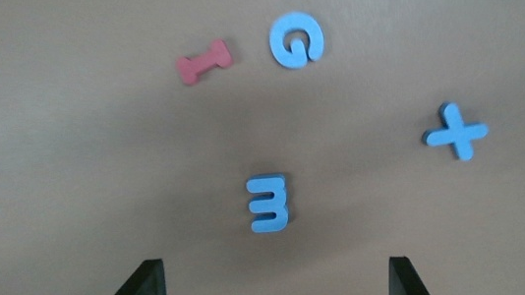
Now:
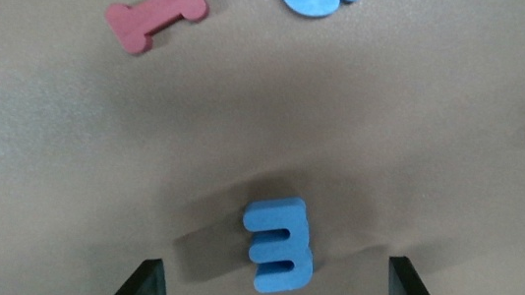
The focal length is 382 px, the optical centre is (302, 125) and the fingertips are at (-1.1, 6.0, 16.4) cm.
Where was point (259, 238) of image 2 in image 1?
[256, 197]
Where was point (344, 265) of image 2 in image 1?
[307, 218]
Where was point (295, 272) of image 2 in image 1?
[277, 220]
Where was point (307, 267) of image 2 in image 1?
[284, 217]
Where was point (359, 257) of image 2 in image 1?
[316, 212]
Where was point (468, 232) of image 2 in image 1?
[385, 198]
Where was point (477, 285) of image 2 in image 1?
[392, 233]
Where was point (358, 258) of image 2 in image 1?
[316, 213]
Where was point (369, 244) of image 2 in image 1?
[323, 204]
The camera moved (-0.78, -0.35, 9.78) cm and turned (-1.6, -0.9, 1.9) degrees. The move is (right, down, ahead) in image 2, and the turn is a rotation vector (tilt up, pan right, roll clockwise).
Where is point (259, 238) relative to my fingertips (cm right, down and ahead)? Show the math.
Match in image 1: (256, 197)
Lens distortion: small
Without the rotation = (256, 197) rotated by (1.6, 0.9, -1.9) degrees = (265, 187)
Parallax in y = 187 − 238 = -51 px
Pixels from centre = 187 − 125 = 62 px
Depth = (focal length × move down − pixels from centre × move ahead) ÷ parallax = (382 × (-0.35) − 62 × 9.78) ÷ (-51) = (-133.7 − 606.36) ÷ (-51) = -740.06 ÷ (-51) = 14.5 cm
Right of the camera = (x − centre x) × depth ÷ focal length = (259 − 302) × 14.5 ÷ 382 = -1.6 cm
Down from the camera = (y − centre y) × depth ÷ focal length = (238 − 125) × 14.5 ÷ 382 = 4.3 cm
From the fingertips = (right, down, depth) − fingertips = (-1.6, 4.3, 14.5) − (-1.1, 6.0, 16.4) = (-0.5, -1.7, -1.9) cm
Would closing now pinch that exact spot? no
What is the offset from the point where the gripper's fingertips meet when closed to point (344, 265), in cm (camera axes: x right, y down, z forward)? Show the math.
Match in image 1: (307, 218)
Lens distortion: small
Without the rotation = (307, 218) rotated by (1.6, 0.9, -1.9) degrees = (316, 206)
Parallax in y = 206 − 265 = -59 px
Pixels from centre = 206 − 125 = 81 px
Depth = (focal length × move down − pixels from centre × move ahead) ÷ parallax = (382 × (-0.35) − 81 × 9.78) ÷ (-59) = (-133.7 − 792.18) ÷ (-59) = -925.88 ÷ (-59) = 15.7 cm
Right of the camera = (x − centre x) × depth ÷ focal length = (344 − 302) × 15.7 ÷ 382 = 1.7 cm
Down from the camera = (y − centre y) × depth ÷ focal length = (265 − 125) × 15.7 ÷ 382 = 5.8 cm
From the fingertips = (right, down, depth) − fingertips = (1.7, 5.8, 15.7) − (-1.1, 6.0, 16.4) = (2.8, -0.2, -0.7) cm
Would closing now pinch that exact spot? maybe
